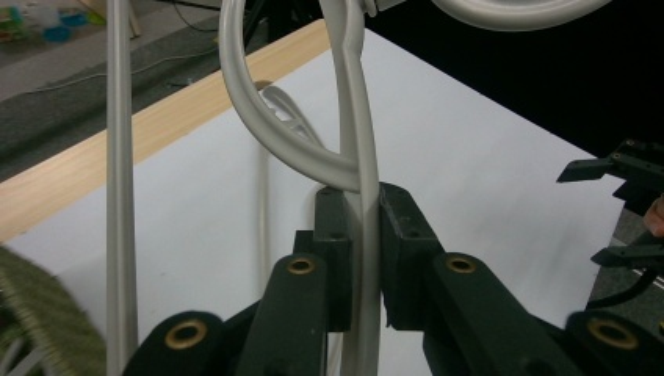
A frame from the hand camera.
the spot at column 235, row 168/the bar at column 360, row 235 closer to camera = the bar at column 360, row 235
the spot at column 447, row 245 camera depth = 16.0 in
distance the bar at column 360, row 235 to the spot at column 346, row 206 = 0.3 in
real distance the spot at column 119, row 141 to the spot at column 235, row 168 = 12.8 in
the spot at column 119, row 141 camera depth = 4.1 in
